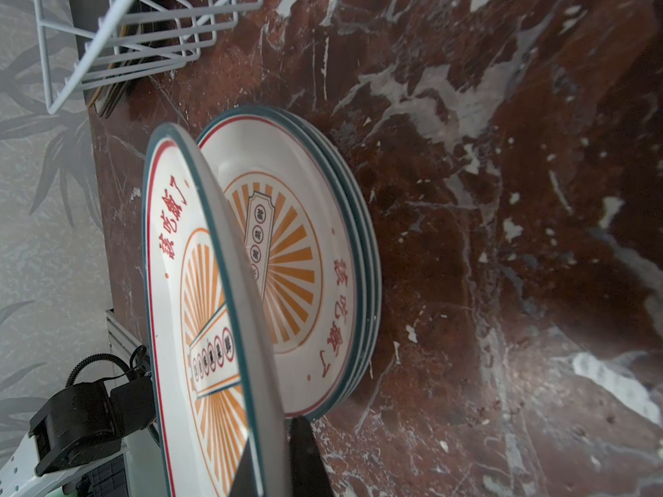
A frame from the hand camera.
* **depth reading for the surface at (337, 441):** 22.2 centimeters
* **closer to viewer the surface at (509, 172) vs the surface at (348, 9):** the surface at (509, 172)
* **front-most of the surface at (82, 339), the surface at (57, 431):** the surface at (57, 431)
* **the surface at (228, 122) camera distance:** 19.9 centimeters
* **real distance the surface at (606, 192) to the surface at (228, 122):** 18.9 centimeters
* **the surface at (606, 192) range from camera:** 12.7 centimeters
* **distance between the surface at (509, 172) and the surface at (337, 441):** 18.9 centimeters
